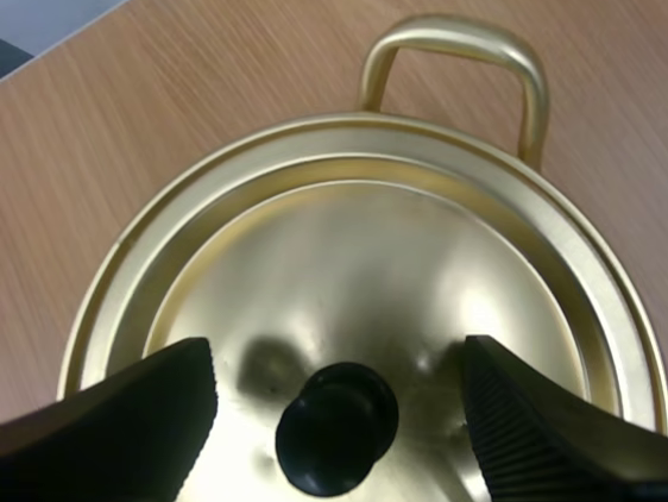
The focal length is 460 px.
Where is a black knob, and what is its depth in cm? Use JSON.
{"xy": [336, 427], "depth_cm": 9.8}
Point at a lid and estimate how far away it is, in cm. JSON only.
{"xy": [369, 237], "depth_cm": 14.1}
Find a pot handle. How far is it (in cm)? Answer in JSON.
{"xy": [464, 37], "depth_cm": 11.6}
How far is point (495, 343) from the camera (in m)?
0.111
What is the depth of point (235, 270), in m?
0.145
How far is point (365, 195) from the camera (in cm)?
14.4
